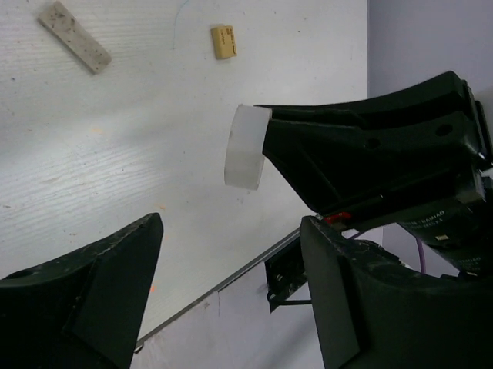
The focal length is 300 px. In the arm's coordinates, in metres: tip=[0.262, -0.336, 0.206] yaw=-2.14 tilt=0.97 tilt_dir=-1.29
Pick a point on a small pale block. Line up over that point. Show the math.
Small pale block: at (57, 19)
Where the gripper would land: (97, 173)
Gap right in the image ≈ -0.023 m
Gap up in the image ≈ 0.125 m
Image right, in the arm's axes = (cos(yaw), sin(yaw)) = (cos(-2.14), sin(-2.14)) = (-0.539, -0.842)
Image up, in the arm's axes = (-sin(yaw), cos(yaw)) = (0.842, -0.539)
Move = gap right × image right + gap up × image up = -0.023 × (-0.539, -0.842) + 0.125 × (0.842, -0.539) = (0.118, -0.048) m
Target = tip + move = (0.262, -0.336) + (0.118, -0.048) = (0.380, -0.384) m
Length of the move = √(0.118² + (-0.048)²) = 0.127 m
Lined up to begin with (within 0.02 m)? 0.127 ≥ 0.02, so no
